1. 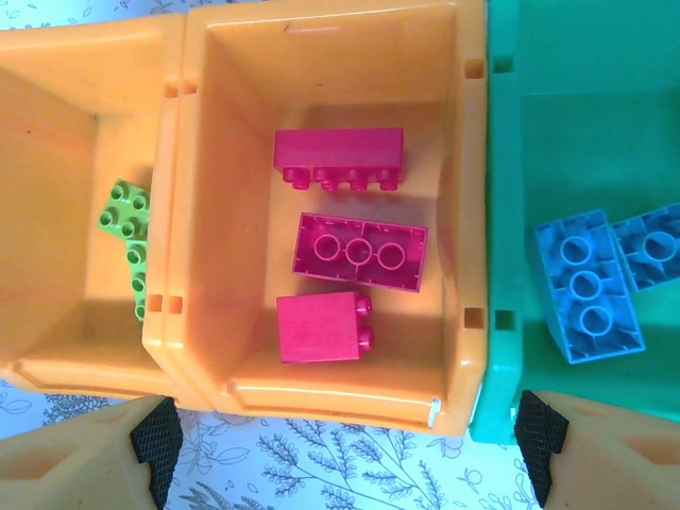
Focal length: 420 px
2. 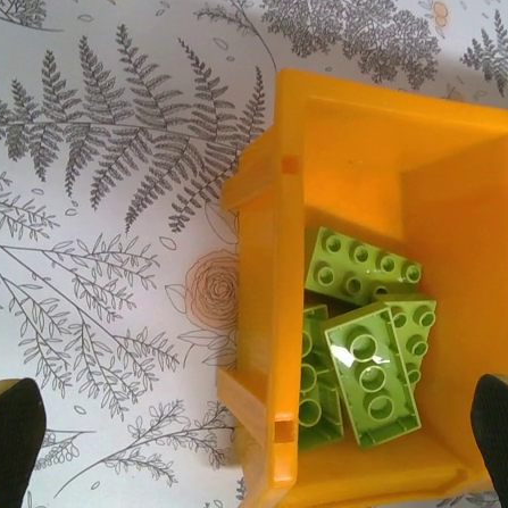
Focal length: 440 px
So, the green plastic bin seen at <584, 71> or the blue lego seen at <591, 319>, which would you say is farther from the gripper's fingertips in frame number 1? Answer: the green plastic bin
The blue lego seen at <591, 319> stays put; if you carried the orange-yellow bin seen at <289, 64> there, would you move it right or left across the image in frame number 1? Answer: right
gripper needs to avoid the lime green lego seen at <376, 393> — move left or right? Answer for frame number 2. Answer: left
